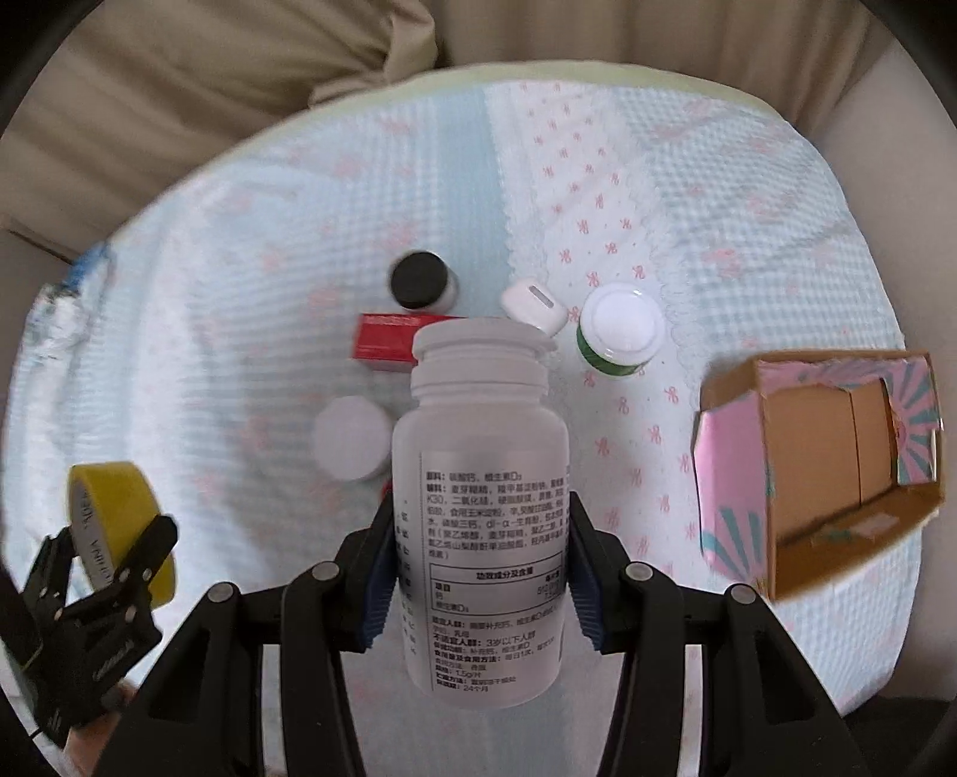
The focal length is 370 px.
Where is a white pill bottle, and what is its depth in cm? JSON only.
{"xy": [479, 457], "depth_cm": 8.2}
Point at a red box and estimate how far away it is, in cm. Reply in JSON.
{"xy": [383, 335], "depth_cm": 27.1}
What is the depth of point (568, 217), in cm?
30.8
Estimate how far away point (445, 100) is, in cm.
35.9
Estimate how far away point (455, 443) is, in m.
0.083
